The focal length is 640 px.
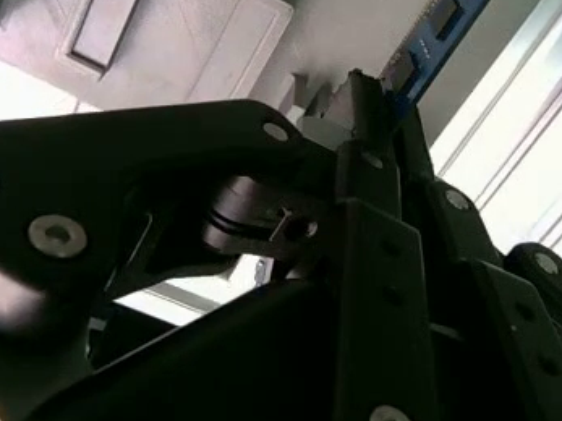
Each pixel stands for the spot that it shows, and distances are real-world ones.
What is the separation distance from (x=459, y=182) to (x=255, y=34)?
0.346 ft

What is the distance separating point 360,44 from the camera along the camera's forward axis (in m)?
0.22

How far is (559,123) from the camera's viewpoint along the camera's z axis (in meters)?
0.24

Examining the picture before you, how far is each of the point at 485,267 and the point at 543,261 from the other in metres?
0.03

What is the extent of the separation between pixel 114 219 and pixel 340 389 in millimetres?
34

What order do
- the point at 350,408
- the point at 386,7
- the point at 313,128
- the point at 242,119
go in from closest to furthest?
the point at 350,408, the point at 242,119, the point at 313,128, the point at 386,7

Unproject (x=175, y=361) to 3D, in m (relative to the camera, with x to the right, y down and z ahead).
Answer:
(-0.011, 0.016, 0.071)

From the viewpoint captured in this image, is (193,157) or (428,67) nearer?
(193,157)

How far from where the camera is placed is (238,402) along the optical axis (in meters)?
0.07

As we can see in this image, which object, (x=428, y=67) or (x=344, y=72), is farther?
(x=344, y=72)

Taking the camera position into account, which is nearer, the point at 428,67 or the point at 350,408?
the point at 350,408

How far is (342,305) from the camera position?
3.10 inches

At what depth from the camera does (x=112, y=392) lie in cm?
6.5

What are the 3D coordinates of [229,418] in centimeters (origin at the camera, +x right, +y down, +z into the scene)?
(-0.5, 2.1, 6.8)

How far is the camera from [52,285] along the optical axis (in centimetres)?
7.0

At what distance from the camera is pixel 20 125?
3.42 inches

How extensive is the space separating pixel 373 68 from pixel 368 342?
16.8 cm

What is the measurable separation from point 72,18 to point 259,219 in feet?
0.45

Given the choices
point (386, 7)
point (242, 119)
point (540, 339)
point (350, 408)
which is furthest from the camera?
point (386, 7)

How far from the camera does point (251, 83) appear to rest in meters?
0.22

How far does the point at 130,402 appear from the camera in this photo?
65 millimetres

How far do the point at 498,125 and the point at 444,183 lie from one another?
0.416 feet

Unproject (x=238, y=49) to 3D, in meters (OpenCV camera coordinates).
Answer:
(-0.014, -0.055, 0.217)
